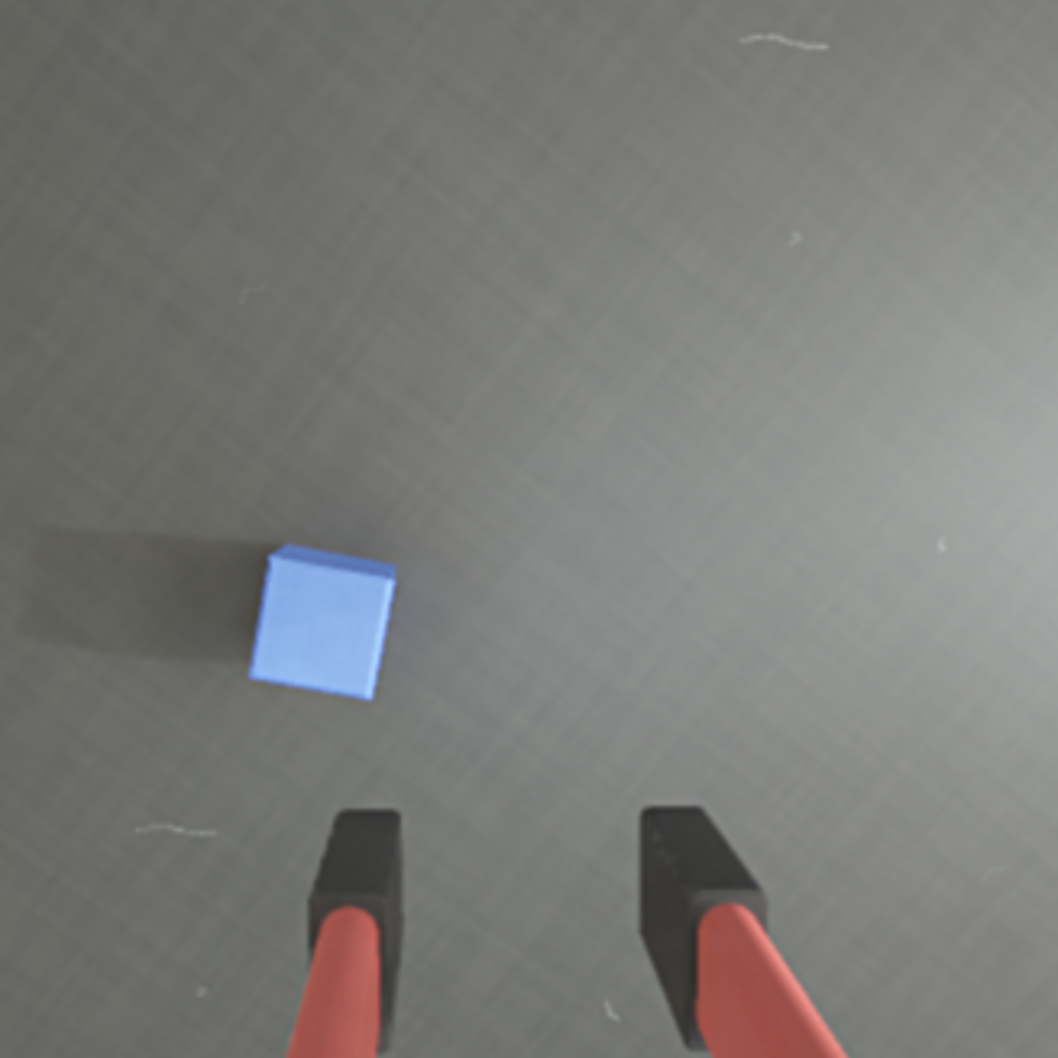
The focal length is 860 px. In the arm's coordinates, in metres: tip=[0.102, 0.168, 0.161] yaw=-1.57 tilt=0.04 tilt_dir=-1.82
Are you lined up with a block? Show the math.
Block: pixel (321, 619)
Where the gripper would land: (468, 655)
Gap right in the picture: about -0.042 m
Gap up in the picture: about 0.020 m
Picture right, in the arm's axes = (cos(yaw), sin(yaw)) = (cos(-1.57), sin(-1.57)) = (0.001, -1.000)
Picture up, in the arm's axes = (-sin(yaw), cos(yaw)) = (1.000, 0.001)
Move = gap right * picture right + gap up * picture up = -0.042 * (0.001, -1.000) + 0.020 * (1.000, 0.001) = (0.020, 0.042) m
New position = tip + move = (0.102, 0.168) + (0.020, 0.042) = (0.122, 0.210) m
Length of the move = sqrt(0.020^2 + 0.042^2) = 0.047 m
Lined up (within 0.02 m)? 0.047 >= 0.02, so no
